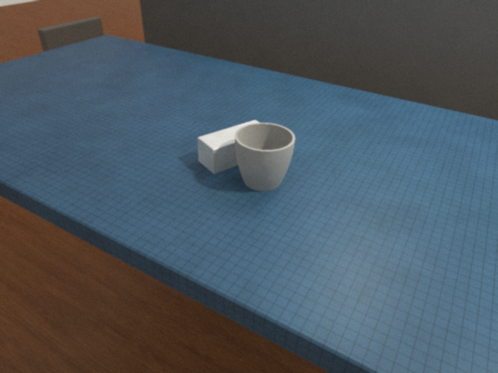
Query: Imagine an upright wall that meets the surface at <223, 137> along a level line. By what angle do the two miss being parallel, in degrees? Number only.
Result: 90
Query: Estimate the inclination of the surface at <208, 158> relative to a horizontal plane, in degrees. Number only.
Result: 90
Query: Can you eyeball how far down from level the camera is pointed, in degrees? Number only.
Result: 35
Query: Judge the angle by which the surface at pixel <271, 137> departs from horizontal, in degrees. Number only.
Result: 84
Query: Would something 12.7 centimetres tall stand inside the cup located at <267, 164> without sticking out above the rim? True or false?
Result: false
